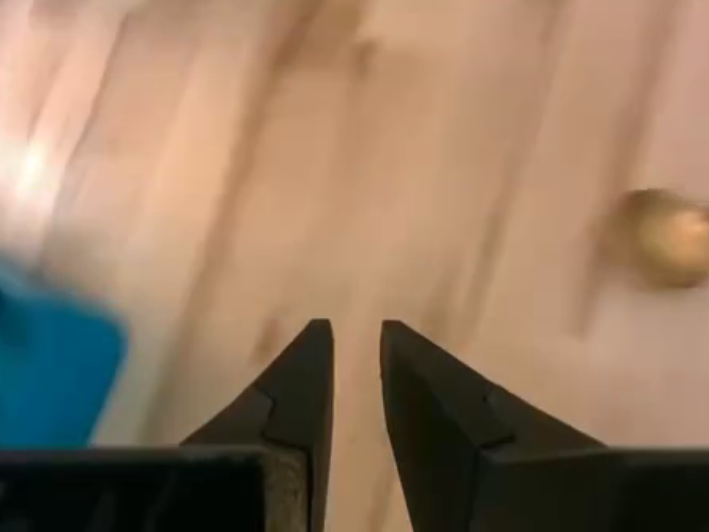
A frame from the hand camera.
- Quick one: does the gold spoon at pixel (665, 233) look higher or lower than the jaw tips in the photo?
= higher
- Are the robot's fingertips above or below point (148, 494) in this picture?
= above
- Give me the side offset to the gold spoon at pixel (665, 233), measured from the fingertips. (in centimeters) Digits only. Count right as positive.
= 12.7
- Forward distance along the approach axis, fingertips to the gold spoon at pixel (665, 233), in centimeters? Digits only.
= 9.1
